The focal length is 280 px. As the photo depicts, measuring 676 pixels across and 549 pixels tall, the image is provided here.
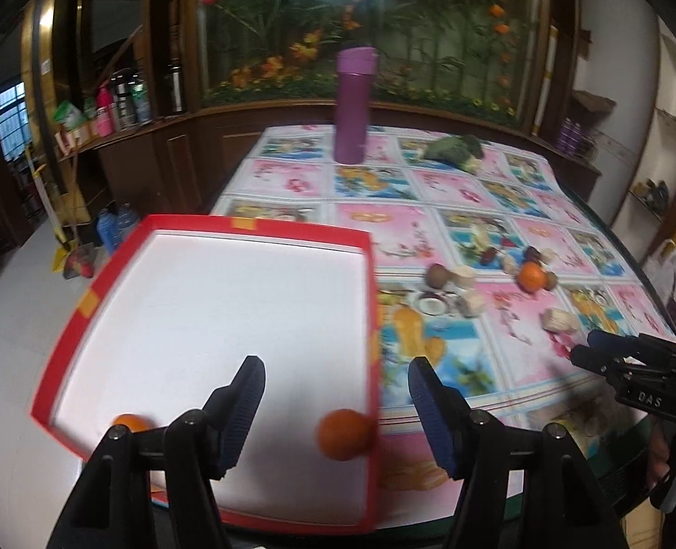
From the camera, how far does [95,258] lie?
137.7cm

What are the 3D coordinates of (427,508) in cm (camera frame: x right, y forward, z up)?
(5.7, 12.5, -14.6)

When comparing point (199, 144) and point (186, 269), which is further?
point (199, 144)

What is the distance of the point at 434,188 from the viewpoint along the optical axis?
440 millimetres

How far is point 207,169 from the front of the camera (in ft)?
4.415

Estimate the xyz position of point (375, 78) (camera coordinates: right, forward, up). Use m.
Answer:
(0.184, 1.131, 0.960)

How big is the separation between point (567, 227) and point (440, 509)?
0.521 m

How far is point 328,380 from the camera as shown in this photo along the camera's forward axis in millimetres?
189

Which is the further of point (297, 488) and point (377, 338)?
point (377, 338)

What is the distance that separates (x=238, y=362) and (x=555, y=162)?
172.8 cm

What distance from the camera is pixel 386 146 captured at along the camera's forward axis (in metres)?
0.563

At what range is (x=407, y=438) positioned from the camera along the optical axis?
16.3cm

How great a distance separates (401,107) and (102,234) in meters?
1.708

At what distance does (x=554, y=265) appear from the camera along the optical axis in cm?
31.4

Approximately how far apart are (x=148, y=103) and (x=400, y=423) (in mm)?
1680

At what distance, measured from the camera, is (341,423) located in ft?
0.463

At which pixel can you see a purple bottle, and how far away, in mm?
(353,106), 418 mm

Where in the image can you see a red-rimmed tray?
[367,299]

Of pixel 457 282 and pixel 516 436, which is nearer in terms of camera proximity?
pixel 516 436
